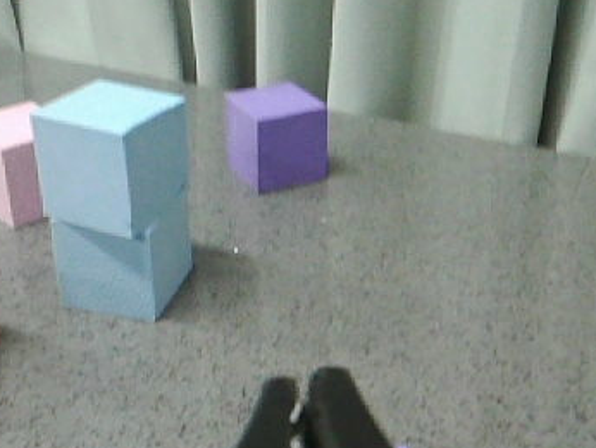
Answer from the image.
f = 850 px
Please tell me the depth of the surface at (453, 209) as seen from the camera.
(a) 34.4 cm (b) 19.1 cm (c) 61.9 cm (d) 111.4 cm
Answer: (c)
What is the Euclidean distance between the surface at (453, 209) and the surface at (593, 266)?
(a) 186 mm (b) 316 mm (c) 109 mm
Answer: (c)
